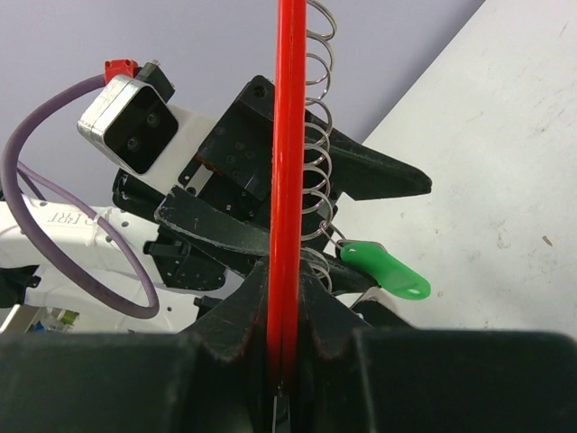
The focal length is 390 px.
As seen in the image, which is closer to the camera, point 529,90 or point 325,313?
point 325,313

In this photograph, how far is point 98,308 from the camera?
460mm

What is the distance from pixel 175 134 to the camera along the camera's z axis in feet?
0.797

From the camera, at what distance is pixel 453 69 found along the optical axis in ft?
1.845

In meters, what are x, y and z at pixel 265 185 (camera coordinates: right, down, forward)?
(-0.014, -0.019, 0.243)

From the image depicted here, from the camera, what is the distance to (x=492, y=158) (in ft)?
1.380

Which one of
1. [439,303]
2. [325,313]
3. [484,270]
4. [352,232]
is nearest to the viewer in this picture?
[325,313]

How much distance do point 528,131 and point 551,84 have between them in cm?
5.6

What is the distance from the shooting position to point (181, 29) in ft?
1.949

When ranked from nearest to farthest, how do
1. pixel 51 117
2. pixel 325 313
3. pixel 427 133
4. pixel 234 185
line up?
pixel 325 313, pixel 234 185, pixel 427 133, pixel 51 117

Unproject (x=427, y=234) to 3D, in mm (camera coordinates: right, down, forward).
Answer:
(160, 21, 449)

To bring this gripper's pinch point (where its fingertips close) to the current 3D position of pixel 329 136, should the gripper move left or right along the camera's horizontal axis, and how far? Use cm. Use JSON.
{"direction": "right", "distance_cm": 2.5}

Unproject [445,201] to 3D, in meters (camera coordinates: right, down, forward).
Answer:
(0.182, -0.017, 0.450)

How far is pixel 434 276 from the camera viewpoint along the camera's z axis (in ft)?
1.348

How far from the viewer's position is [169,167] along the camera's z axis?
242mm

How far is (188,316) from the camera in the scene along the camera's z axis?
51.1cm

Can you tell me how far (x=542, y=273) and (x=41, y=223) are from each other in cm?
45.2

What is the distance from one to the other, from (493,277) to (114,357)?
14.96 inches

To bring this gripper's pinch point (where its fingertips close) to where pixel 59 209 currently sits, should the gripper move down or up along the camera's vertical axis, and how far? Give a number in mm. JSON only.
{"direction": "up", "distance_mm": 25}

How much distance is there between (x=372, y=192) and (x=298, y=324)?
14.7 centimetres

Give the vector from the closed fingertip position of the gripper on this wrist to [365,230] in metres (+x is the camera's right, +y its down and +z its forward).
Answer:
(0.112, 0.002, 0.409)

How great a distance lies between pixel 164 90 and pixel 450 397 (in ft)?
0.753

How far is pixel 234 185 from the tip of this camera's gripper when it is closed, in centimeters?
10.4

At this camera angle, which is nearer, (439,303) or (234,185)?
(234,185)

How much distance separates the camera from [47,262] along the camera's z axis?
0.403 metres

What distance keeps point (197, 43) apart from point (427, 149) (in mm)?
382

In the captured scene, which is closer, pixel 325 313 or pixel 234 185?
pixel 325 313
